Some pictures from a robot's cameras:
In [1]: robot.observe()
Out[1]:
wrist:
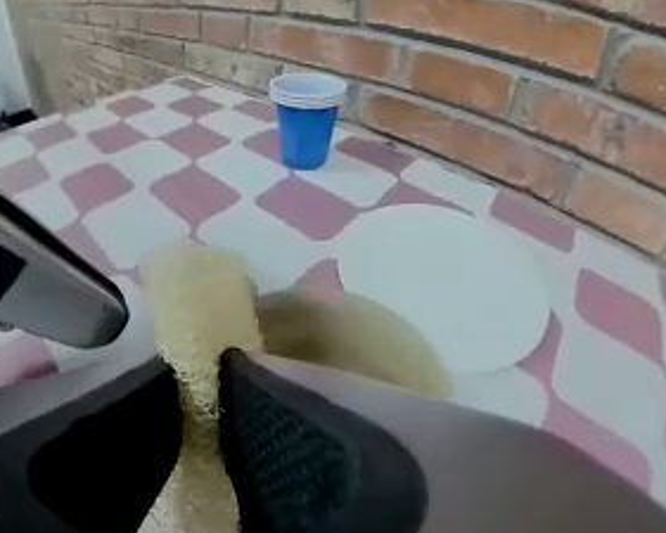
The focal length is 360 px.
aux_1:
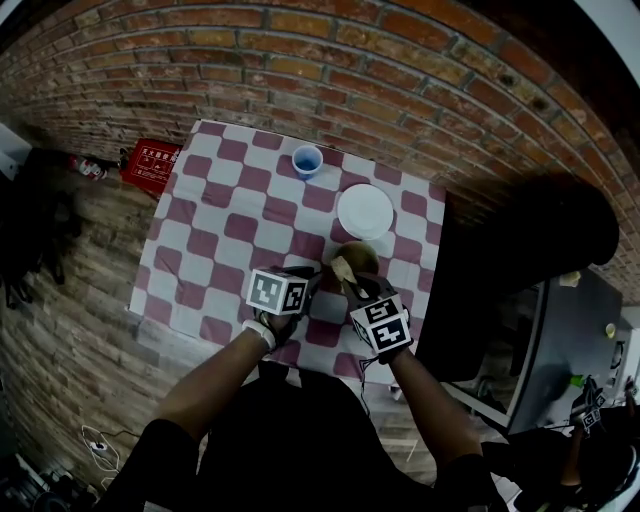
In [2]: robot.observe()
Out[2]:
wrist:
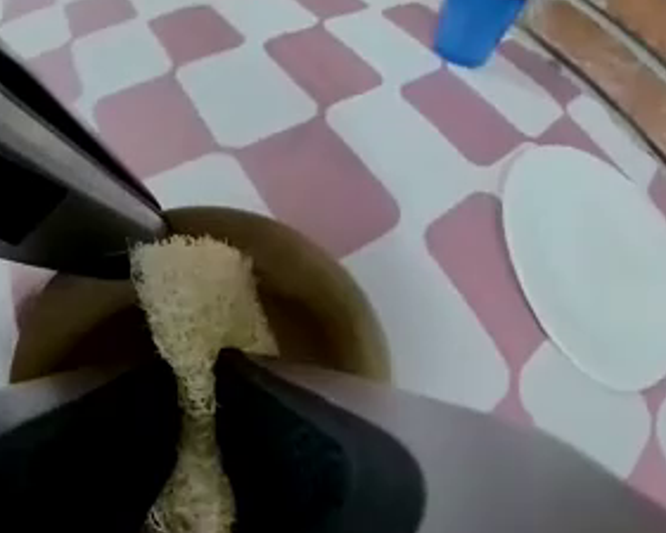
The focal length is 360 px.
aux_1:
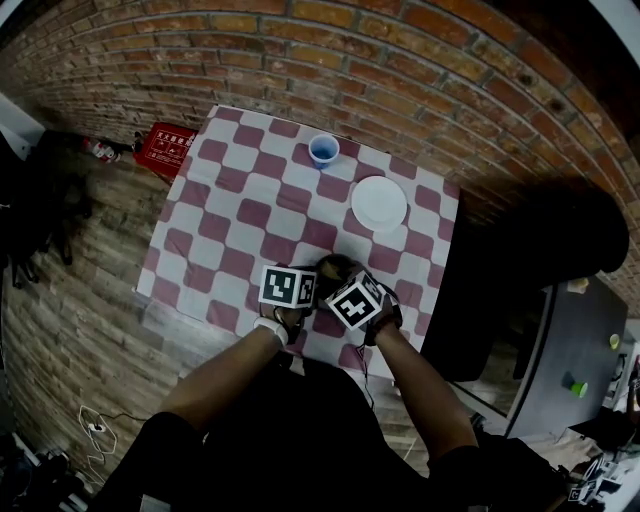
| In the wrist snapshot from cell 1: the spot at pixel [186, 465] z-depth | 11.3cm |
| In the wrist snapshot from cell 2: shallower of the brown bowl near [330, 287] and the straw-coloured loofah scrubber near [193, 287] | the straw-coloured loofah scrubber |
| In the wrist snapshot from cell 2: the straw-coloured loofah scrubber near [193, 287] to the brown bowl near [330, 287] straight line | 5.6cm |
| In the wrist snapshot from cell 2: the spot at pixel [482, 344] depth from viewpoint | 18.5cm |
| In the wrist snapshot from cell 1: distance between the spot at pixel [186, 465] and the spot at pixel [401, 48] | 40.5cm |
